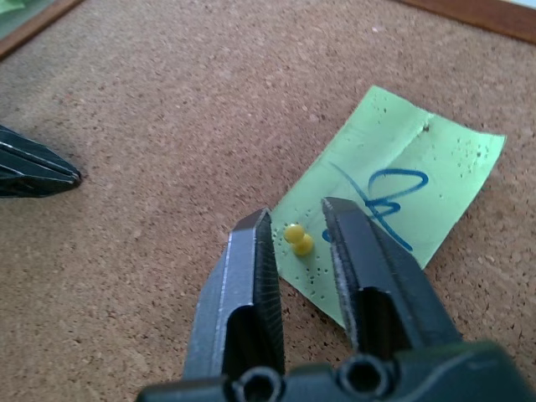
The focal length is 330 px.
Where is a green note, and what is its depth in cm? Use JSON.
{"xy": [414, 167], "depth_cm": 11.8}
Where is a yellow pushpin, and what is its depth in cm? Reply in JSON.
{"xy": [302, 243], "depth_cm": 11.1}
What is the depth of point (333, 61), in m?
0.153
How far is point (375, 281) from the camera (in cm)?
6.5
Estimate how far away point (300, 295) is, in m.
0.109
